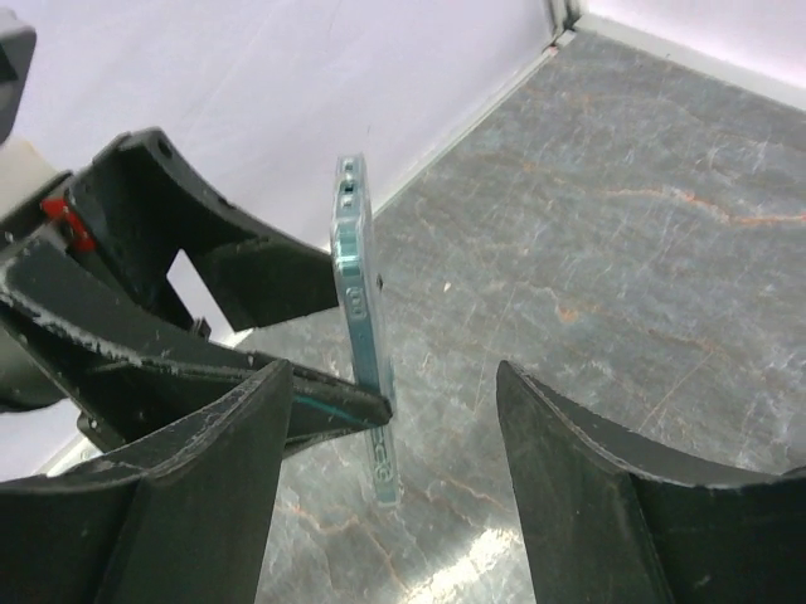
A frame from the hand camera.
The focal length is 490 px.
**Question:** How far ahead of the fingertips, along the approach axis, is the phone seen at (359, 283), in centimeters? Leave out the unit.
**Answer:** 1.8

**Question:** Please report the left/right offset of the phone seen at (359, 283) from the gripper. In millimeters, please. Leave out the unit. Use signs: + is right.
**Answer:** -10

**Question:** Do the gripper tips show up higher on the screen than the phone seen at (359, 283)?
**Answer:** no

